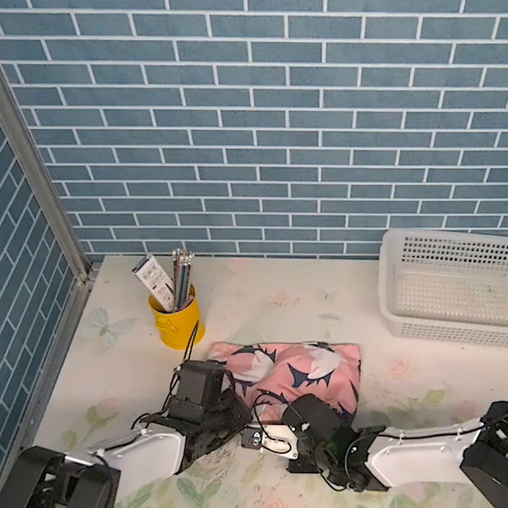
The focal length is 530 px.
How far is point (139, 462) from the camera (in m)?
0.57
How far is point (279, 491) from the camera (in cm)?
89.8
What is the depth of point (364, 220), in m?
1.17
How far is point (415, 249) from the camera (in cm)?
117.9
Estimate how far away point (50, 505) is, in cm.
50.2
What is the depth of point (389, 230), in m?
1.17
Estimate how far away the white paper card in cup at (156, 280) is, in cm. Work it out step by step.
Actual size ≈ 10.9 cm
Edge pixels: (138, 259), (173, 302)
Size in pixels = sqrt((173 - 138)^2 + (302 - 259)^2) = 55 px
Depth = focal length * actual size / size in pixels = 530 * 10.9 / 55 = 105.0 cm
